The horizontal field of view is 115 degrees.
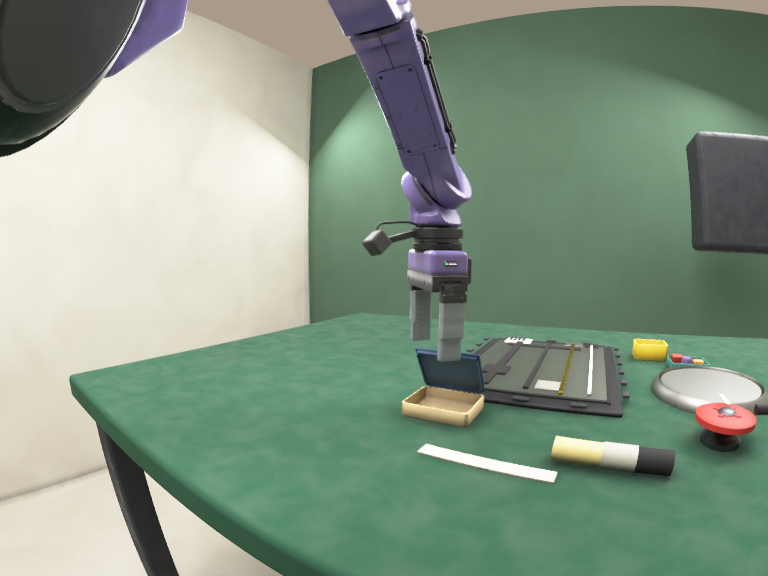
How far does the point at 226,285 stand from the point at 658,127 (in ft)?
8.086

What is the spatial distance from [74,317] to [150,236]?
1.788 ft

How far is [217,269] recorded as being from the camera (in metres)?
1.990

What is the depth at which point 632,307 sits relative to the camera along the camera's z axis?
162.2 cm

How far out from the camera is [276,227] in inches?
93.11

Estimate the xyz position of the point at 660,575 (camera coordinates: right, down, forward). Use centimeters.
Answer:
(20.4, 21.2, 17.3)

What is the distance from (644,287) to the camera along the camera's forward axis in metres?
1.584

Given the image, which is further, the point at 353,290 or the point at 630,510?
the point at 353,290

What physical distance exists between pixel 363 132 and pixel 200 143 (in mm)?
1030

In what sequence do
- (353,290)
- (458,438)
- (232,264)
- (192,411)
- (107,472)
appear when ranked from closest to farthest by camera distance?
(458,438) < (192,411) < (107,472) < (232,264) < (353,290)

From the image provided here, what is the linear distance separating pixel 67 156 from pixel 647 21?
115.33 inches

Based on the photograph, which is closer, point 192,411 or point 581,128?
point 192,411

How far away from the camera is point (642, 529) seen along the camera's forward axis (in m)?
0.230

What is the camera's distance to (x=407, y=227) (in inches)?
87.91

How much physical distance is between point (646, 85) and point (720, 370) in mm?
1658

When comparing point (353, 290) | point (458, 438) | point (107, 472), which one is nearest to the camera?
point (458, 438)

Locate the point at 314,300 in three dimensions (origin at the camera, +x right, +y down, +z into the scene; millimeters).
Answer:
(-484, 87, 2644)

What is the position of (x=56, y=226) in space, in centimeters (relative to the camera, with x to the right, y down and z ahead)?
(-138.6, -26.0, 119.6)

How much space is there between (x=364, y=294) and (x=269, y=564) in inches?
85.32

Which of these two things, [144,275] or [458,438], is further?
[144,275]

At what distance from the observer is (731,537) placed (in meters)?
0.178

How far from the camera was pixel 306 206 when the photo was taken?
2597 mm

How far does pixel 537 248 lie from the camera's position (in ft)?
6.095
